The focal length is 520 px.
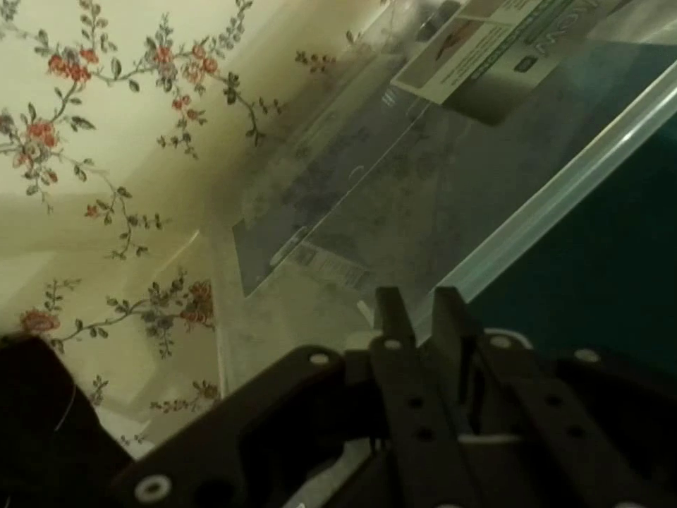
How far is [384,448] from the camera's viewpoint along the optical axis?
0.311ft

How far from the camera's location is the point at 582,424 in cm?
9.2

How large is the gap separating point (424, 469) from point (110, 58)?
0.372m

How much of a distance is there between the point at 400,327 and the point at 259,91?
0.323 m

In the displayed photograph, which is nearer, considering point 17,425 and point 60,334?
point 17,425

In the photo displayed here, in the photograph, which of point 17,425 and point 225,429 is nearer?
point 225,429

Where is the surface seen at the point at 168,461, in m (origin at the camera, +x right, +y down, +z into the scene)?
(-0.029, 0.036, 0.088)

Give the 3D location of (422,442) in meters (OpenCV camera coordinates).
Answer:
(0.014, 0.032, 0.087)

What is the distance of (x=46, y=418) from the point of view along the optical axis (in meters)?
0.387

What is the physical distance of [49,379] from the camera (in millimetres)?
408

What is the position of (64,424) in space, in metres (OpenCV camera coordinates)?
(-0.216, 0.134, 0.402)

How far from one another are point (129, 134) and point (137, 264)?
109 millimetres

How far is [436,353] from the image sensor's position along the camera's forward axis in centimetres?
16.2

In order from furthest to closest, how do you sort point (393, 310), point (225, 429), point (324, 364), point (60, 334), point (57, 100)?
point (60, 334)
point (57, 100)
point (393, 310)
point (324, 364)
point (225, 429)

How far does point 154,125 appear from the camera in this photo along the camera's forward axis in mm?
392

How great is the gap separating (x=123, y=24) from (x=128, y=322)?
0.243 metres

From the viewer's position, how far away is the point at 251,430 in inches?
3.76

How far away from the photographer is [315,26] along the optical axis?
408 mm

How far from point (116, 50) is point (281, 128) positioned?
13.7 centimetres

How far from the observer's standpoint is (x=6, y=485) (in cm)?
33.4

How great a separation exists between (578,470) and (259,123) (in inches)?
15.28

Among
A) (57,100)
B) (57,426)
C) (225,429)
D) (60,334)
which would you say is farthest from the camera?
(60,334)

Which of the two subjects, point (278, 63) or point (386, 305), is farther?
point (278, 63)
